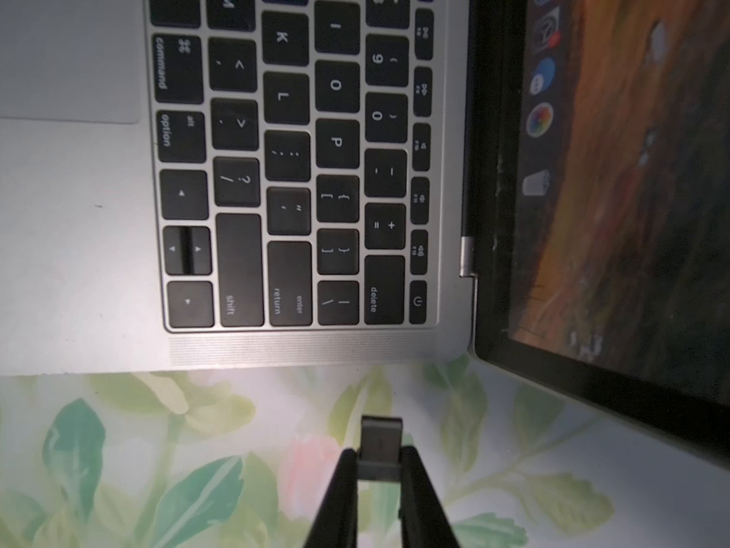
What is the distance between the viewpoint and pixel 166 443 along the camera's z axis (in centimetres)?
13.0

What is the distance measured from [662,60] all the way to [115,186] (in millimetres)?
172

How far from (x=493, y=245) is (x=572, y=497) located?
0.130 m

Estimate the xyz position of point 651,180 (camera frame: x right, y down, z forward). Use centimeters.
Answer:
(7.2, -2.2, 7.6)

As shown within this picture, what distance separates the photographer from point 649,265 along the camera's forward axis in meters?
0.077

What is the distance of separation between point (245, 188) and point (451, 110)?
8.5 cm

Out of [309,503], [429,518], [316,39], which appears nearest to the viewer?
[429,518]

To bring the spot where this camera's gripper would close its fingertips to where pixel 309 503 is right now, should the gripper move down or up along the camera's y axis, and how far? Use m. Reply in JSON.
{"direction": "down", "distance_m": 0.044}

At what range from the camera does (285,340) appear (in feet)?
0.423

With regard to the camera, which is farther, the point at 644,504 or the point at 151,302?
the point at 644,504

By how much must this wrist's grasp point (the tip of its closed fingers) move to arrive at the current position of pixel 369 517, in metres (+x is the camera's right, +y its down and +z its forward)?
(0.000, 0.052, 0.047)

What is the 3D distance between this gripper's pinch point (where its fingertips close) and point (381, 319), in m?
0.052

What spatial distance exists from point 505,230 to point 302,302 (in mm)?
84

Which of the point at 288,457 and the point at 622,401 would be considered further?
the point at 288,457

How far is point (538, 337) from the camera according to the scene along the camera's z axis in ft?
0.340

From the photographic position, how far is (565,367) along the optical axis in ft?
0.312

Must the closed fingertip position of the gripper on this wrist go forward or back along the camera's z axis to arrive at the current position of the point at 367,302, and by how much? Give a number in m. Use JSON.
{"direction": "forward", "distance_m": 0.036}

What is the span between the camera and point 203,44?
0.115 metres

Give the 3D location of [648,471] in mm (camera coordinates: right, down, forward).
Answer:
(146, 94, 152)

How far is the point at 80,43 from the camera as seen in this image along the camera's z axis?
11.4cm

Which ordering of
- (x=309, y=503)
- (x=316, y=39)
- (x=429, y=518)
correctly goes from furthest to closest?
(x=309, y=503)
(x=316, y=39)
(x=429, y=518)

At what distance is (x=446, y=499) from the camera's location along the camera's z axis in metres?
0.143

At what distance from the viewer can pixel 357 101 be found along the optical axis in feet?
0.397

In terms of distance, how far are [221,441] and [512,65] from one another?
0.181 meters

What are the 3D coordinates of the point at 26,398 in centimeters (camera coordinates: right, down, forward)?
(-13.5, 4.6, 12.4)

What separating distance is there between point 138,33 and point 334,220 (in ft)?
0.308
